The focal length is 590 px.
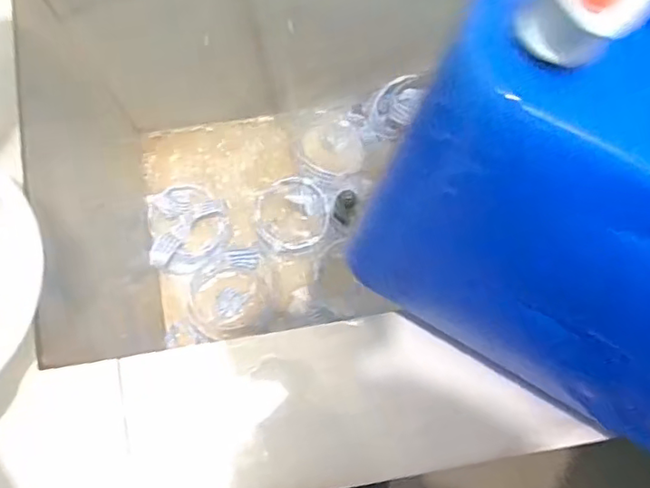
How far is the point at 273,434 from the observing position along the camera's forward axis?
470 mm

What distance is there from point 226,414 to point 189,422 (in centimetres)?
2.9

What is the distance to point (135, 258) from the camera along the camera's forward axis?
86.3 cm

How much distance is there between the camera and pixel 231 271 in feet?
2.905

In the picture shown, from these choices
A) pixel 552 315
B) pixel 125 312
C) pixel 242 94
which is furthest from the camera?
pixel 242 94

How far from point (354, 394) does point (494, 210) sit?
231 mm

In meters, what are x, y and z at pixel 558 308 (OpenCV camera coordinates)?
(0.136, 0.038, 0.359)

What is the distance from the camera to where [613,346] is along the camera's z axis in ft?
1.152

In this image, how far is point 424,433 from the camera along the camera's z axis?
0.493m

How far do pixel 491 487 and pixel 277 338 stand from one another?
3.226 feet

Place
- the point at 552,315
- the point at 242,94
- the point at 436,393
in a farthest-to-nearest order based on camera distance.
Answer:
the point at 242,94
the point at 436,393
the point at 552,315

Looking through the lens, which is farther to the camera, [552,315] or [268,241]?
[268,241]

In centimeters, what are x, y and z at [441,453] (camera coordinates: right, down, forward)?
(9.4, 17.2, 49.2)

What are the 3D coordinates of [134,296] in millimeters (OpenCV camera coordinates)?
(-287, 79, 858)

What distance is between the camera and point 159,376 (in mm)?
466

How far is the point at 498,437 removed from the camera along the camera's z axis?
0.485m

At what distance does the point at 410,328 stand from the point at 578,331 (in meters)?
0.153

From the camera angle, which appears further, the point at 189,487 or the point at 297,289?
the point at 297,289

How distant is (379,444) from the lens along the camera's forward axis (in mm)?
494

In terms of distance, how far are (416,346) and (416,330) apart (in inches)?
0.51

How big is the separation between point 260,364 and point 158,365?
84 millimetres

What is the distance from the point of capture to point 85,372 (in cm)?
45.7

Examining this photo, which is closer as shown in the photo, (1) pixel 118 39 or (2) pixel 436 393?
(2) pixel 436 393
